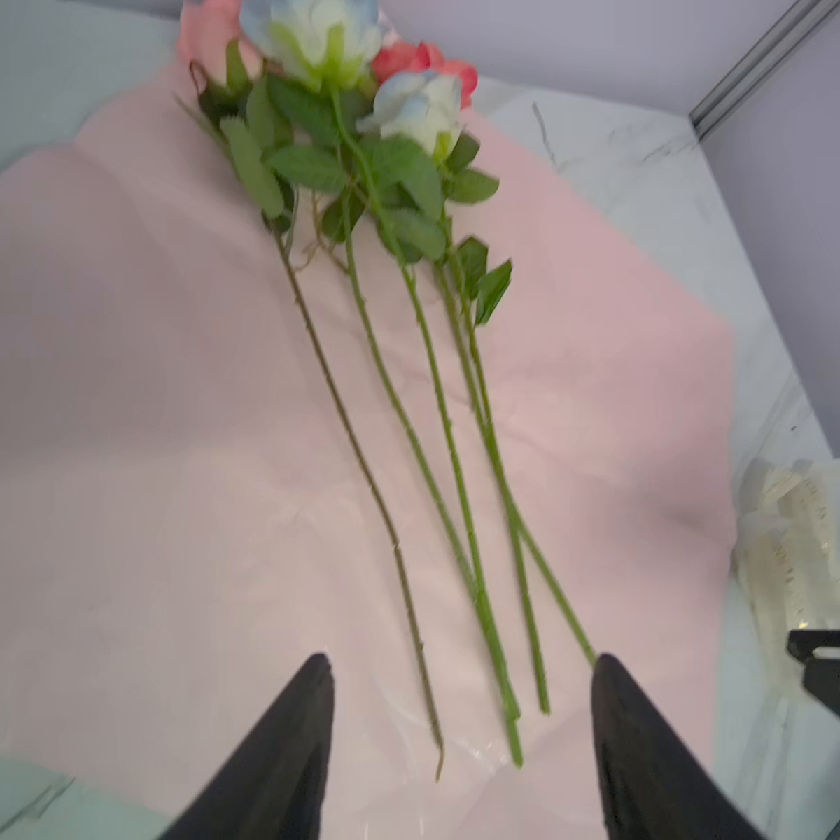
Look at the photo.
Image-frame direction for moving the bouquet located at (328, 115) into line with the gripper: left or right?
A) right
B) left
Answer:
A
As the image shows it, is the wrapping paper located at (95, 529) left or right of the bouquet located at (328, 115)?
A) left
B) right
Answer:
A
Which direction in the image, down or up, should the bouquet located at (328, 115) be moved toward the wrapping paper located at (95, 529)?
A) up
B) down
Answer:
B
